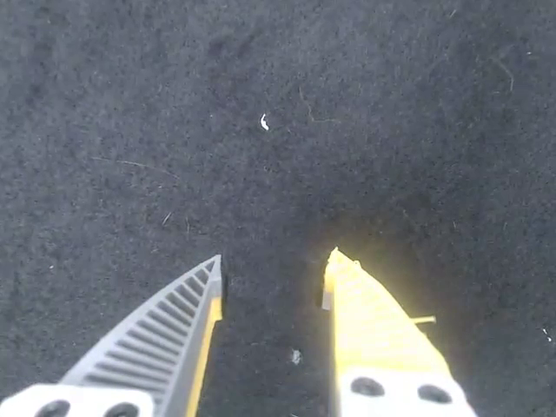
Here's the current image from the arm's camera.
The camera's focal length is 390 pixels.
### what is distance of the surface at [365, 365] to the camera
8.4 cm

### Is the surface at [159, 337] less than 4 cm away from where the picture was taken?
No

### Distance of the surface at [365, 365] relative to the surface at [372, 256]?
8.7 cm

